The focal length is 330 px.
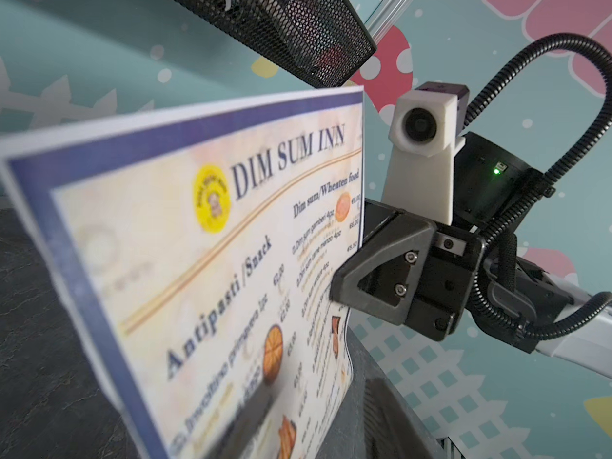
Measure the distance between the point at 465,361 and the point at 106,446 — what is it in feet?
2.225

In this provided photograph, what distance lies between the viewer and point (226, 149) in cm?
6.5

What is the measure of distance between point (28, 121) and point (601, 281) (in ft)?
2.983

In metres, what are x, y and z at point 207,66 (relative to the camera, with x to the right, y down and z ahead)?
(-0.152, -0.236, 0.490)

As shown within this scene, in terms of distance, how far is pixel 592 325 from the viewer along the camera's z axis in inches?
11.30

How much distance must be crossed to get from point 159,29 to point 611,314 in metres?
0.542

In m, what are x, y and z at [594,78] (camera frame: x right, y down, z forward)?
(0.501, -0.247, 0.585)

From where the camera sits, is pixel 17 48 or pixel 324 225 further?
pixel 17 48

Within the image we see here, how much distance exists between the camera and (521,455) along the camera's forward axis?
701 millimetres

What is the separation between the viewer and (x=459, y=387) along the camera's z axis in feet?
2.410

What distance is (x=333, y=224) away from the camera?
0.470 ft

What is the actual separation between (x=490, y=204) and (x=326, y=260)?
18.5 cm

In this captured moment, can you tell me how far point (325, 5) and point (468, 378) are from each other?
0.730 metres

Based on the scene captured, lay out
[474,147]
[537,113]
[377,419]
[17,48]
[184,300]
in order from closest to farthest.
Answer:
[184,300] < [377,419] < [474,147] < [17,48] < [537,113]

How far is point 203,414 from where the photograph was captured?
2.56 inches

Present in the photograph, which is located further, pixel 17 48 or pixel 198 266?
pixel 17 48

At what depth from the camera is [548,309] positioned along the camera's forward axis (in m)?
0.287

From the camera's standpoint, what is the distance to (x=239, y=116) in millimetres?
69

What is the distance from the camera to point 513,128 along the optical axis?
0.639 metres

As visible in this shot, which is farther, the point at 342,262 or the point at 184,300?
the point at 342,262

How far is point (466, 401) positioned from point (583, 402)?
201mm

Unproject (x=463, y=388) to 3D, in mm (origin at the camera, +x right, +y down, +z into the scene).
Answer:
(337, 320, 732)

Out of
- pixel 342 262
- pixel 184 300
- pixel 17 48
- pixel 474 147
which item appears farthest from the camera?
pixel 17 48
